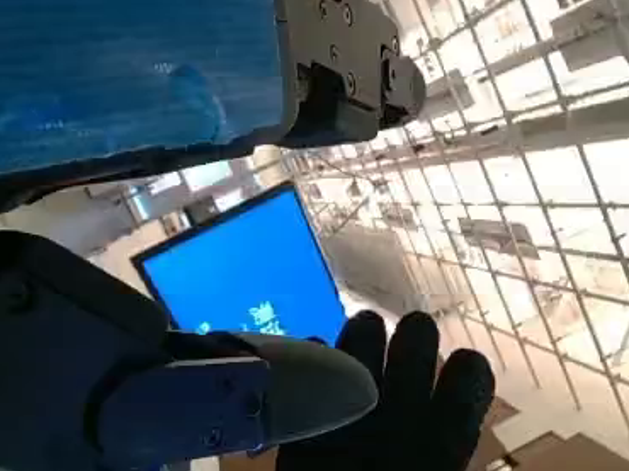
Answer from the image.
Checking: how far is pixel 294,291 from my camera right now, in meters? roughly 1.409 meters
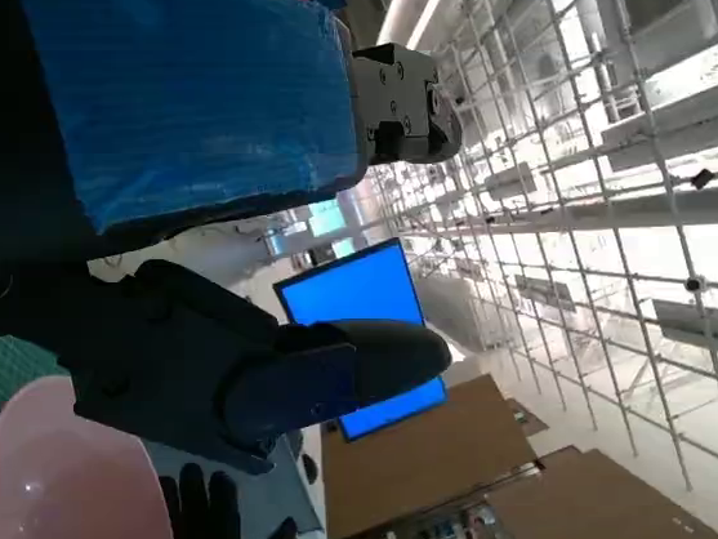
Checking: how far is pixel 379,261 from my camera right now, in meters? roughly 1.369 meters
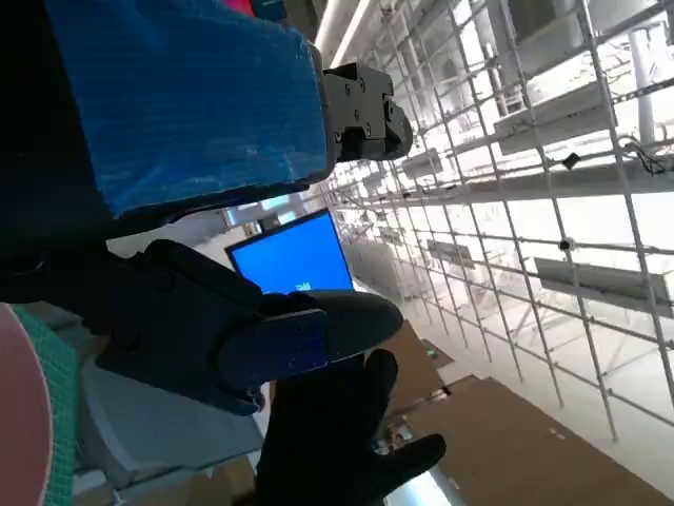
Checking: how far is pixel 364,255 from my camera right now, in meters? roughly 5.927 meters
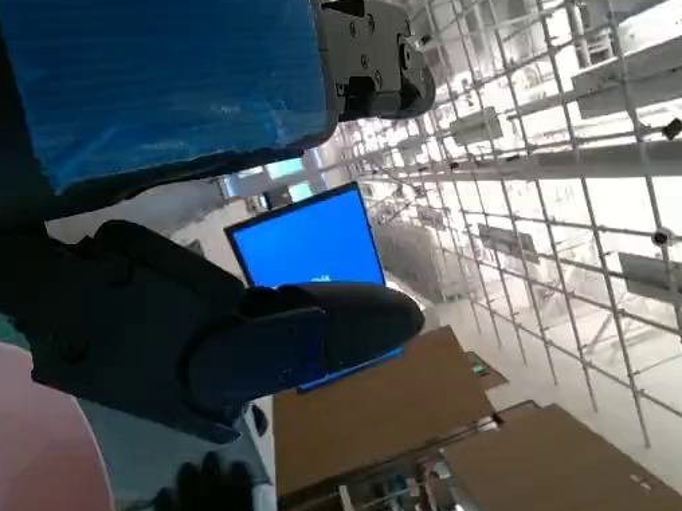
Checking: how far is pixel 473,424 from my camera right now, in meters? roughly 3.755 meters
